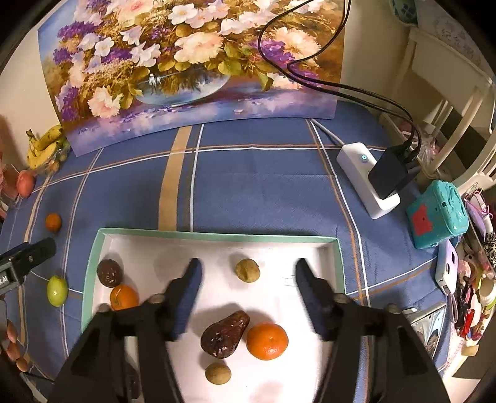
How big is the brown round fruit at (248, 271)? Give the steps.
Real size ≈ 2.4 cm
Edge pixels: (242, 259), (253, 281)
Size in pixels = √((253 - 242)² + (281 - 259)²) = 25 px
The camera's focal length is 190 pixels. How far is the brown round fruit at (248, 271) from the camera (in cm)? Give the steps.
Depth = focal length × real size / size in pixels = 190 × 2.4 / 25 = 18.2 cm
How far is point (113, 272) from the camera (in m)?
0.17
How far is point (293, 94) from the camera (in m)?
0.28
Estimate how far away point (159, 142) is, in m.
0.29
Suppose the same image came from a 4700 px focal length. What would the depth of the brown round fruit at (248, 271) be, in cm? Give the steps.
Depth = focal length × real size / size in pixels = 4700 × 2.4 / 25 = 451.2 cm
